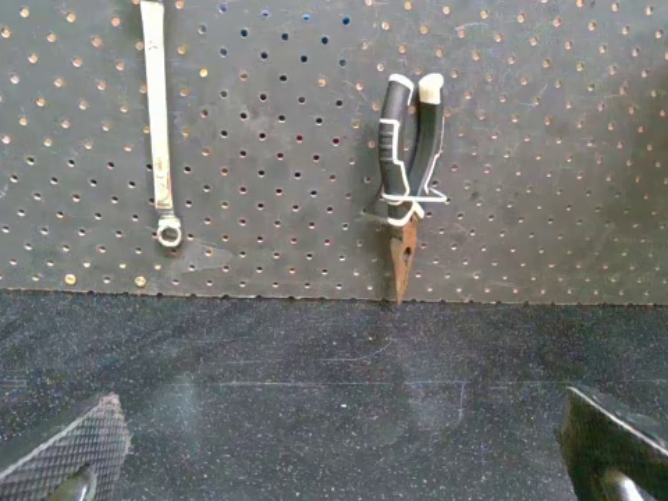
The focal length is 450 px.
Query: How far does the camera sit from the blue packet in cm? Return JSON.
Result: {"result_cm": null}
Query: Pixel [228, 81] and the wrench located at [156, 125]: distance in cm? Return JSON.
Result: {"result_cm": 5.6}
